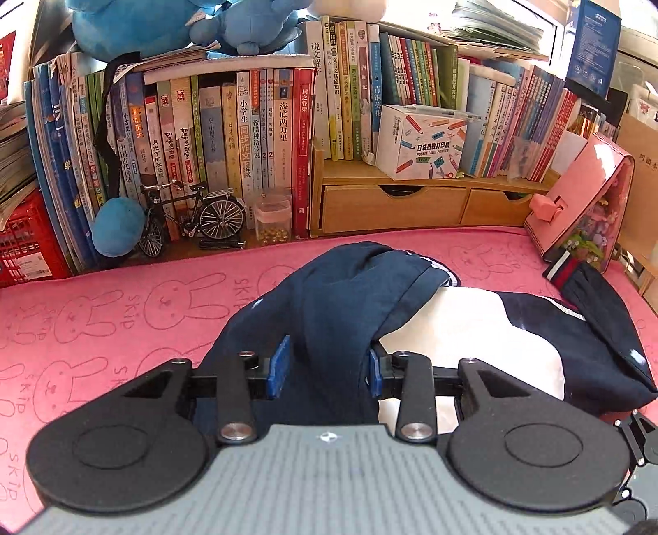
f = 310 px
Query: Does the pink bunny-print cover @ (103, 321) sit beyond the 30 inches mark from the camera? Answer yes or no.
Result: no
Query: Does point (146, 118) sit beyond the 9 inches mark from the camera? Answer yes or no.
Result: yes
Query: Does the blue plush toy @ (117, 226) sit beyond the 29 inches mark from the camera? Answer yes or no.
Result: no
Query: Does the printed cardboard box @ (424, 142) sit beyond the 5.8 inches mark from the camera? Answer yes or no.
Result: yes
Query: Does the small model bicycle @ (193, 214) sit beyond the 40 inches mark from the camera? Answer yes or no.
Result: no
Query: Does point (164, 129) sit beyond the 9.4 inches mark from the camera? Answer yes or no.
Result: yes
